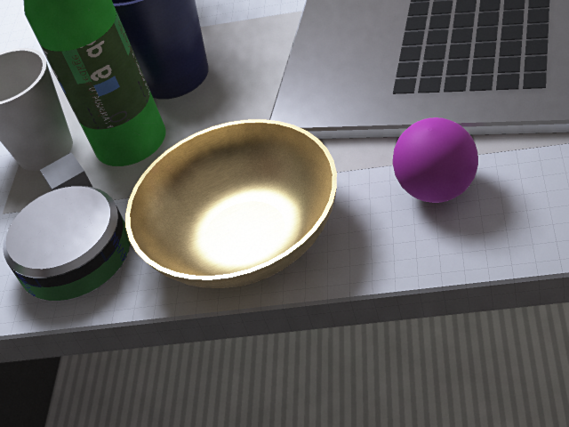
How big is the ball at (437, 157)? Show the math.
Physical size ≈ 5.5 cm
Opposite edges: (405, 190), (465, 129)
Apparent size = √((465 − 405)² + (190 − 129)²) = 86 px
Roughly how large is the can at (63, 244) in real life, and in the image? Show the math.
Physical size ≈ 8.2 cm
Opposite edges: (13, 270), (121, 216)
Apparent size = √((121 − 13)² + (270 − 216)²) = 121 px
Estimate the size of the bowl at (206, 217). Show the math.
Physical size ≈ 14.3 cm
Opposite edges: (138, 252), (331, 155)
Apparent size = √((331 − 138)² + (252 − 155)²) = 216 px
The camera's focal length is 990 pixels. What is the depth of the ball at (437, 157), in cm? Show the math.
Depth = focal length × physical size / apparent size = 990 × 5.5 / 86 = 63.3 cm
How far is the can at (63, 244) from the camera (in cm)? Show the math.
Depth = focal length × physical size / apparent size = 990 × 8.2 / 121 = 67.1 cm
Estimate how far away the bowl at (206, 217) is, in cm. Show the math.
Depth = focal length × physical size / apparent size = 990 × 14.3 / 216 = 65.5 cm
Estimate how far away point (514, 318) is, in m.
1.338
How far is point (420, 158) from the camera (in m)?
0.635
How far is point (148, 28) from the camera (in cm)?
75.6
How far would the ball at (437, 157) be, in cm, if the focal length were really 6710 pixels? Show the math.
Depth = focal length × physical size / apparent size = 6710 × 5.5 / 86 = 429.1 cm
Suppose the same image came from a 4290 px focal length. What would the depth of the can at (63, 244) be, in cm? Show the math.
Depth = focal length × physical size / apparent size = 4290 × 8.2 / 121 = 290.7 cm
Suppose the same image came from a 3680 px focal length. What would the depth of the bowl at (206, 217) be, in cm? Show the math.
Depth = focal length × physical size / apparent size = 3680 × 14.3 / 216 = 243.6 cm
